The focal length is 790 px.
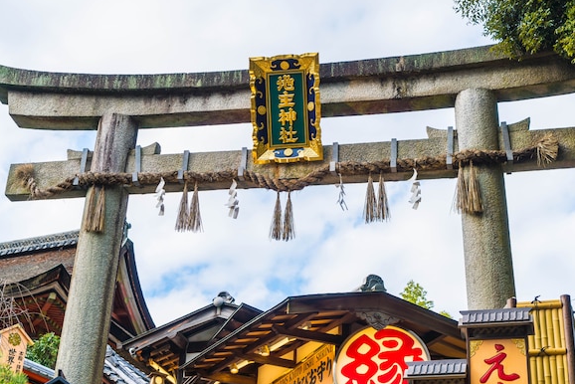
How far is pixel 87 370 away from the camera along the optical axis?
10.6 metres

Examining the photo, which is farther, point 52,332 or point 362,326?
point 52,332

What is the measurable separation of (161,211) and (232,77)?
2.37 metres

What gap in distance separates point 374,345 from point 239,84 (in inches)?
205

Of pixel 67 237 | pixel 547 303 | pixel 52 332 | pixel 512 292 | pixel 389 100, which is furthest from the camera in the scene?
pixel 67 237

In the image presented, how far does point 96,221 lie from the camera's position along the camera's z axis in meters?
11.4

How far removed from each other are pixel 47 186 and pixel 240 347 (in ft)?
14.6

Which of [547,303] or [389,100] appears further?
[389,100]

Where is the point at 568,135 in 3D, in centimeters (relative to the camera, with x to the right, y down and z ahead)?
(388, -78, 1082)

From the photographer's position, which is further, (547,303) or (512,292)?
(512,292)

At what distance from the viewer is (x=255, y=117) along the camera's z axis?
11.8 meters

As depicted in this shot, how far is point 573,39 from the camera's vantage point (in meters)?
10.2

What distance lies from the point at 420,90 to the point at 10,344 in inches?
267

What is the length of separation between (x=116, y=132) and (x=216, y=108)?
62.3 inches

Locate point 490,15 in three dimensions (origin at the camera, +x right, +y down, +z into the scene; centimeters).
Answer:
(290, -252, 1116)

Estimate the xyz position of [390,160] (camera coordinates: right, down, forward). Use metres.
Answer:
(1.47, -0.45, 11.21)

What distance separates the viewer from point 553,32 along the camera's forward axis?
10.7 meters

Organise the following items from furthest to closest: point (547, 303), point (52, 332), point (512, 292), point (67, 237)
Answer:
point (67, 237) > point (52, 332) > point (512, 292) > point (547, 303)

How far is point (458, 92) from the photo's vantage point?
37.5 ft

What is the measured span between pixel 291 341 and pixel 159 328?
2.49m

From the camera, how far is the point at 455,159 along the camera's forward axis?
1089cm

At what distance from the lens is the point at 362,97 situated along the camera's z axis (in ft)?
38.4

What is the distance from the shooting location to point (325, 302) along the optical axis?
8.25m
